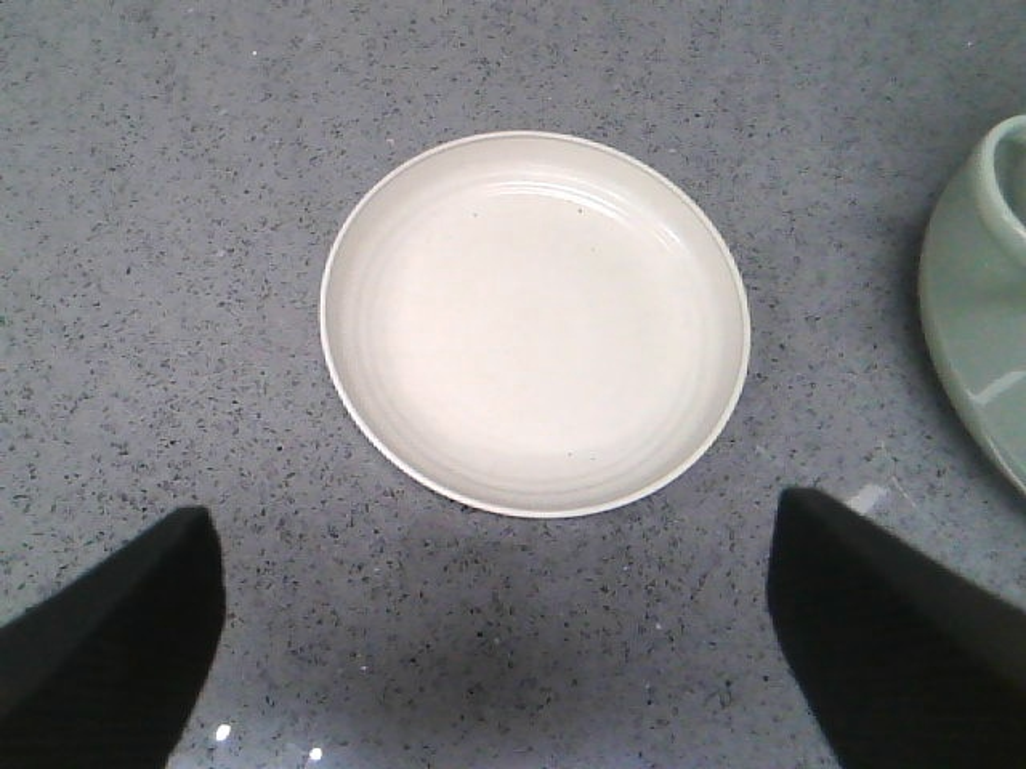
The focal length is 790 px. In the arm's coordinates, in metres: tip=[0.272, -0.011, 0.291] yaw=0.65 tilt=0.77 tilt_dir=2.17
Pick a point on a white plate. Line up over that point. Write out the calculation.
White plate: pixel (536, 308)
Going straight down, the gripper lands at: (453, 634)
Error right in the picture: about 0.037 m
Error up in the picture: about 0.148 m
Picture right, in the arm's axes = (cos(yaw), sin(yaw)) = (cos(0.65), sin(0.65)) = (0.796, 0.605)
Picture up, in the arm's axes = (-sin(yaw), cos(yaw)) = (-0.605, 0.796)
Move = error right * picture right + error up * picture up = 0.037 * (0.796, 0.605) + 0.148 * (-0.605, 0.796) = (-0.060, 0.140) m
New position = tip + move = (0.272, -0.011) + (-0.060, 0.140) = (0.212, 0.129) m
Length of the move = sqrt((-0.060)^2 + 0.140^2) = 0.152 m
Lined up already (within 0.02 m)? 0.152 >= 0.02, so no
